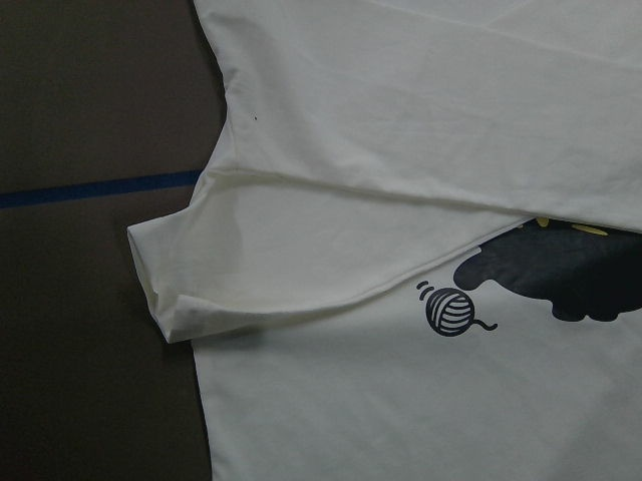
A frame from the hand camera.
(1) Distance of the sleeve cuff located at column 161, row 301 from the lens?
Solution: roughly 29 cm
(2) How far are the sleeve cuff located at column 161, row 301 and the yarn ball located at column 450, row 311 from each other?
Solution: roughly 18 cm
(3) If you measured straight from the surface at column 242, row 284 to the surface at column 55, row 388 with a ruler, what would you get?
Solution: roughly 13 cm
(4) What's the distance from my viewpoint to the yarn ball located at column 450, row 311?
Solution: roughly 30 cm
(5) camera to the surface at column 242, row 284 distance pls
Solution: roughly 30 cm
(6) Give the depth of the surface at column 447, row 393 relative to the camera.
Solution: roughly 29 cm
